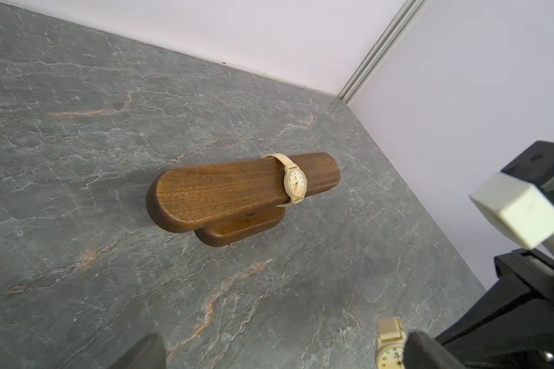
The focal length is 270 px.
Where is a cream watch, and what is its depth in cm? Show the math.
Location: (296, 184)
Endpoints: (280, 153), (295, 203)
Apparent size = sqrt((295 - 280)^2 + (203 - 153)^2) = 52 px
Actual size: about 5.5 cm
Distance from the camera = focal length * actual size / apparent size = 270 * 5.5 / 52 = 28.6 cm
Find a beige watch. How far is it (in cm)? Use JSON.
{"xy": [390, 340], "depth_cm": 16.7}
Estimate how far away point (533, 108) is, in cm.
56.4
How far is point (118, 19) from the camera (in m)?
0.447
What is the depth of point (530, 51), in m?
0.569
